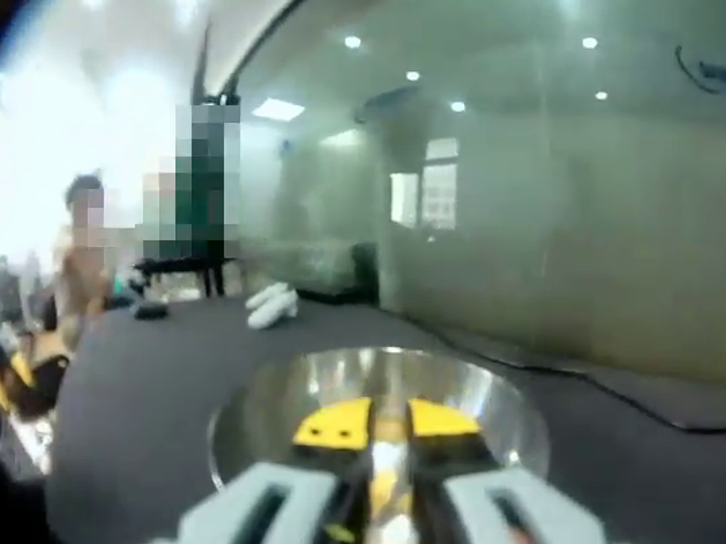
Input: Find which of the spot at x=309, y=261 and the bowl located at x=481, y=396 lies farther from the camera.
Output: The spot at x=309, y=261
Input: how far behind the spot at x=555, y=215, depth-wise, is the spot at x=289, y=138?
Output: 26.6 in
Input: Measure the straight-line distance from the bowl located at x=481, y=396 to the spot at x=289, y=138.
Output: 45.7 in
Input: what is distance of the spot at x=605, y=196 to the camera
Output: 12.3 in
